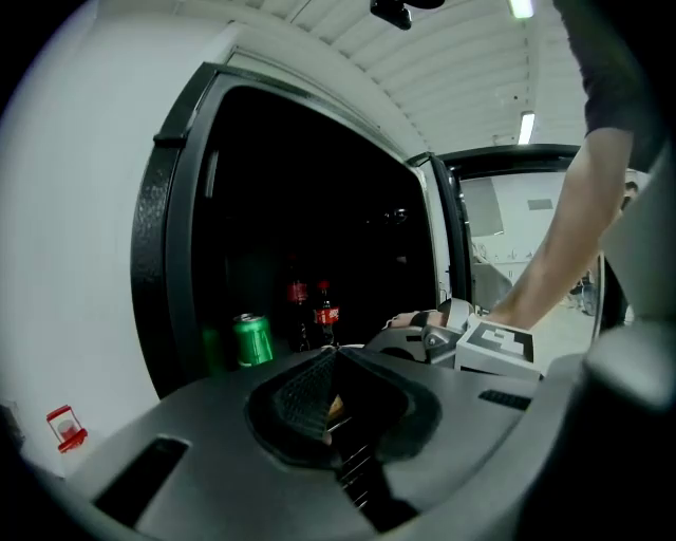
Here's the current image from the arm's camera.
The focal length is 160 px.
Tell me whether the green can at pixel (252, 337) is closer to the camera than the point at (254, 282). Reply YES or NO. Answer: YES
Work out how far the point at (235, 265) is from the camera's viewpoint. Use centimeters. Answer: It's roughly 34.3 centimeters from the lens.
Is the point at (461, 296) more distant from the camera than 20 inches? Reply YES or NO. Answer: NO
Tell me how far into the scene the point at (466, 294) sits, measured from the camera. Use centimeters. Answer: 22.6 centimeters or so.
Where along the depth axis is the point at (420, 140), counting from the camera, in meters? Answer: 2.234 meters, roughly.
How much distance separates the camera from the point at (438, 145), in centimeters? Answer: About 235.7 centimeters.
